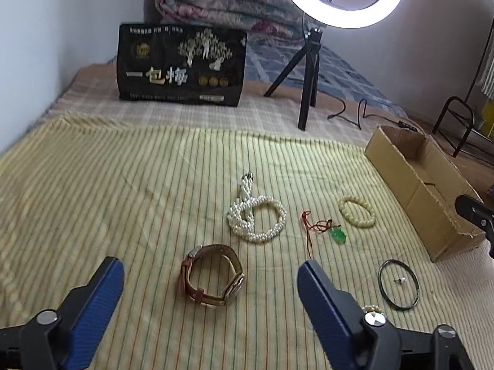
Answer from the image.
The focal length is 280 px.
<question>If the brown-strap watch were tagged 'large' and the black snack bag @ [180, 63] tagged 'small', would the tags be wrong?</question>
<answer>Yes</answer>
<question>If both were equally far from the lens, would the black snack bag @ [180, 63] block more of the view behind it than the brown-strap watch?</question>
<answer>Yes</answer>
